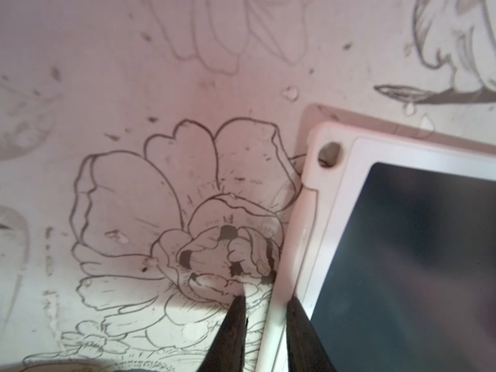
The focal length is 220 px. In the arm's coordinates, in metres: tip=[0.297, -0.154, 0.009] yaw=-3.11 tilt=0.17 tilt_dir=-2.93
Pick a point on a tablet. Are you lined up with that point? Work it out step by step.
Tablet: at (434, 249)
Going straight down, the gripper lands at: (267, 309)
Error right in the image ≈ 0.075 m
Error up in the image ≈ 0.022 m
Image right, in the arm's axes = (cos(yaw), sin(yaw)) = (cos(-3.11), sin(-3.11)) = (-1.000, -0.032)
Image up, in the arm's axes = (-sin(yaw), cos(yaw)) = (0.032, -1.000)
Move = error right * image right + error up * image up = 0.075 * (-1.000, -0.032) + 0.022 * (0.032, -1.000) = (-0.074, -0.024) m
Target = tip + move = (0.297, -0.154) + (-0.074, -0.024) = (0.223, -0.178) m
Distance to move = sqrt((-0.074)^2 + (-0.024)^2) = 0.078 m
Lined up (within 0.02 m)? 0.078 >= 0.02, so no
